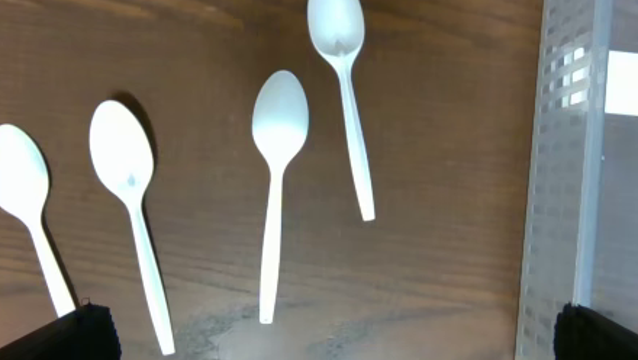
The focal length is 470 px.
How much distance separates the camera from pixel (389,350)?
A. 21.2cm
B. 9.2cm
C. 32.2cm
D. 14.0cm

C. 32.2cm

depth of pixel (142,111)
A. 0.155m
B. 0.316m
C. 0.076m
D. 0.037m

B. 0.316m

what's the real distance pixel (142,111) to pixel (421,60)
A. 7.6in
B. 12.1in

A. 7.6in

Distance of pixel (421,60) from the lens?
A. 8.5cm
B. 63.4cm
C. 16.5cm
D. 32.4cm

D. 32.4cm

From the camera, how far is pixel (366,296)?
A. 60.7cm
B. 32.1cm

B. 32.1cm

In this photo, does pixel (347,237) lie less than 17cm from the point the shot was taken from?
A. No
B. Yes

A. No

